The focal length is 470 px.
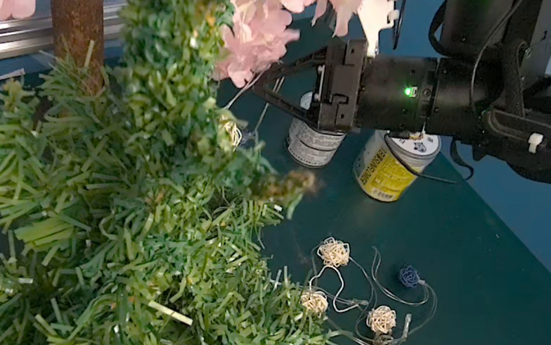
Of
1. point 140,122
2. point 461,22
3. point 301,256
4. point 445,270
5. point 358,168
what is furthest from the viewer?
point 358,168

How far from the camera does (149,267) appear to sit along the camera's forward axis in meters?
0.16

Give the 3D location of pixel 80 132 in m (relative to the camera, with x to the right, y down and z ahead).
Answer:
(-0.079, -0.014, 0.184)

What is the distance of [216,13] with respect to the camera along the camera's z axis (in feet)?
0.41

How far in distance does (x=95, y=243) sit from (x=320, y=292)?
16.41 inches

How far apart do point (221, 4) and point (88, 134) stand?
8.8 cm

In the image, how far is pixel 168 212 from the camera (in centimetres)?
15.1

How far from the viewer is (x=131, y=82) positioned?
12.8cm

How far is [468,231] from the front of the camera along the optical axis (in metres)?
0.70

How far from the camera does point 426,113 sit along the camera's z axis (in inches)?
16.09

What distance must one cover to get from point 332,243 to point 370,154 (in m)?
0.14

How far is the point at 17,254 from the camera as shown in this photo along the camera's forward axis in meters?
0.17

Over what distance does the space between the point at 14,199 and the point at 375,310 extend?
476 mm

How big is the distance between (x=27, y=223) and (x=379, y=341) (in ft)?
1.52

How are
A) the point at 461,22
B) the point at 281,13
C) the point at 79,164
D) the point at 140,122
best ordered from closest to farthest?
the point at 140,122
the point at 79,164
the point at 281,13
the point at 461,22

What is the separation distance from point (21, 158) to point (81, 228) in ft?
0.11

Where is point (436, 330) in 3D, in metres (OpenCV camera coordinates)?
(0.189, 0.182, 0.581)

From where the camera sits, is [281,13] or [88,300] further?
[281,13]

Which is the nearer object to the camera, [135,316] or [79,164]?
[135,316]

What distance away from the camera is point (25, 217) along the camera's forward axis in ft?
0.53

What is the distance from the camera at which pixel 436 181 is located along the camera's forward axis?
745 mm

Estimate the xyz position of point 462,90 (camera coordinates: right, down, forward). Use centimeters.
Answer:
(13.8, -5.4, 39.8)
